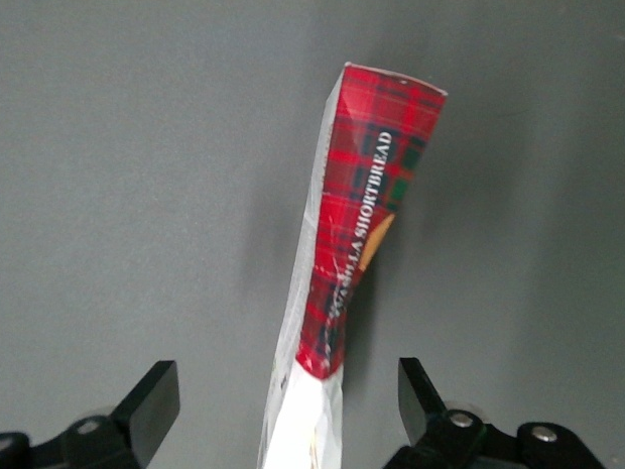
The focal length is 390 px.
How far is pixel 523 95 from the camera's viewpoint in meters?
0.252

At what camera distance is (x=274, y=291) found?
259mm

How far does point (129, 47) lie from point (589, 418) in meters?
0.409

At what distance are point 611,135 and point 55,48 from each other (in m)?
0.352

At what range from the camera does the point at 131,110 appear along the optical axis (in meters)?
0.232

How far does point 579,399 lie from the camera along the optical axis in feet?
0.960

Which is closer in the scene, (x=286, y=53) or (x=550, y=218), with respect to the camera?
(x=286, y=53)

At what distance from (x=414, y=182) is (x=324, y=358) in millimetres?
151

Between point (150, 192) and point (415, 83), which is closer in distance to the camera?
point (415, 83)

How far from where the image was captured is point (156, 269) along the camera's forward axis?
0.251m

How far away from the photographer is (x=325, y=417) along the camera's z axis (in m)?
0.150

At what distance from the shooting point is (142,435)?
0.387 ft

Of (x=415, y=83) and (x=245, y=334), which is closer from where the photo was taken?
(x=415, y=83)

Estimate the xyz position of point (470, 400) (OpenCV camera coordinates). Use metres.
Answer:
(0.117, 0.123, 0.286)

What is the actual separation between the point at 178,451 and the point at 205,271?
13.3 centimetres

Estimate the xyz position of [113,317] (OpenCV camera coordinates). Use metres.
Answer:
(-0.130, 0.054, 0.254)

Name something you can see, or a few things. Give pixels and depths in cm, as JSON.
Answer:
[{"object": "box", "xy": [357, 228], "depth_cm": 13.8}]

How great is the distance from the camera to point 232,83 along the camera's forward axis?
234 mm
